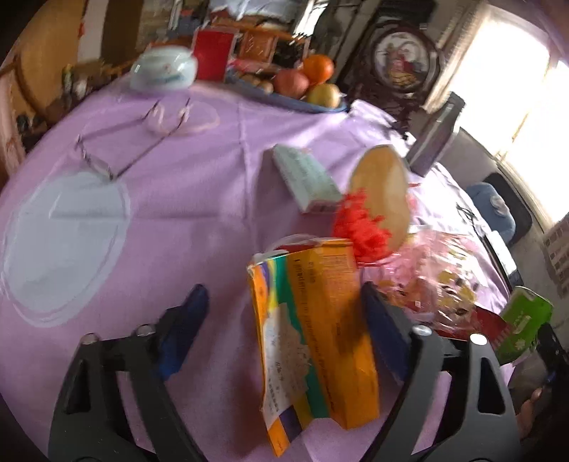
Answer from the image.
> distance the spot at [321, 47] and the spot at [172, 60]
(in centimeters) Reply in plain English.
Going straight from the spot at [321, 47] to the spot at [172, 60] covers 289.9 centimeters.
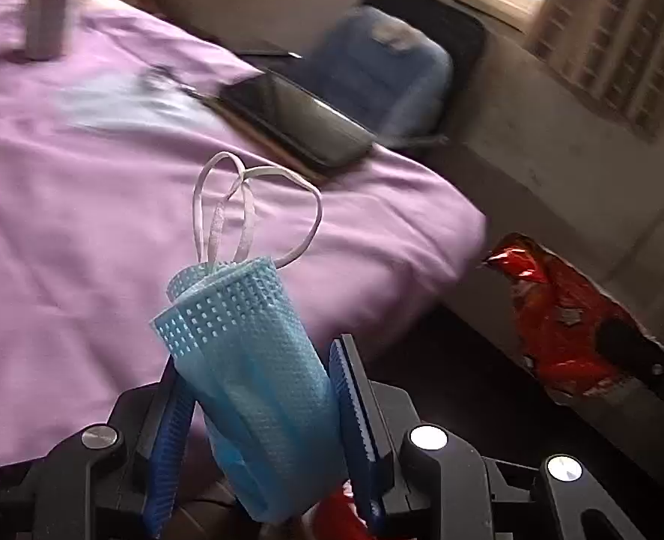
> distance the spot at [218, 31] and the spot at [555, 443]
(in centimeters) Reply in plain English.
Going straight from the spot at [218, 31] to the spot at [555, 443] covers 176.7 centimeters.
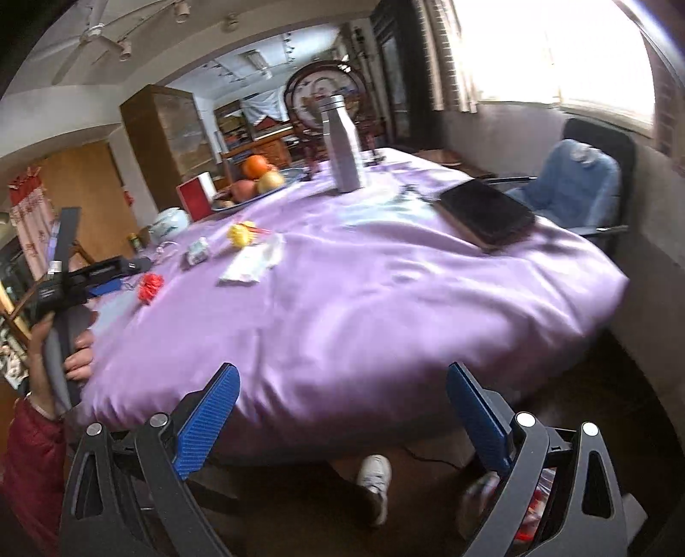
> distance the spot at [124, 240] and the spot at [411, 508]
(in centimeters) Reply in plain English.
Going straight from the spot at [124, 240] to the spot at [411, 508] covers 299.1 centimeters.
